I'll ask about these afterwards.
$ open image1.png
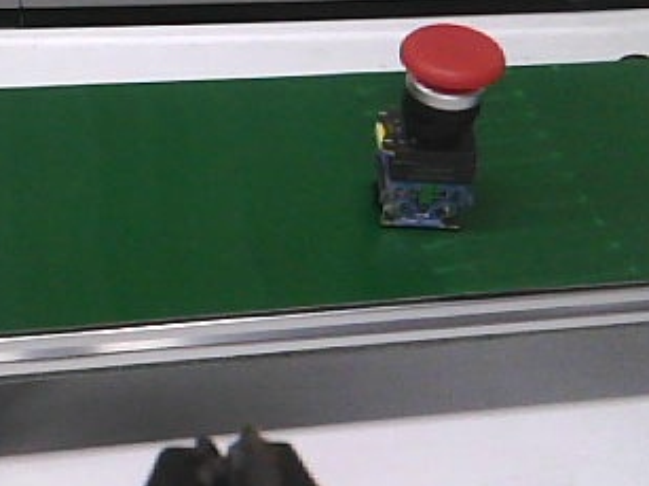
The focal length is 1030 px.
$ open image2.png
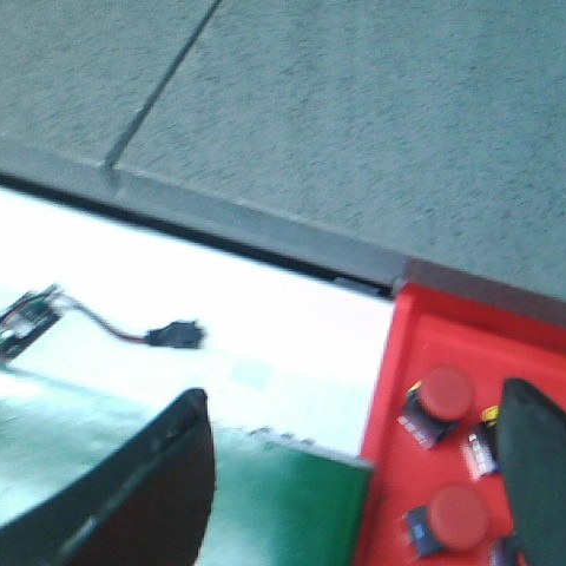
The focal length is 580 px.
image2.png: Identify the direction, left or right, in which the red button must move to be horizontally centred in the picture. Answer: Left.
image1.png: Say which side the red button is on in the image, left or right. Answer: Right.
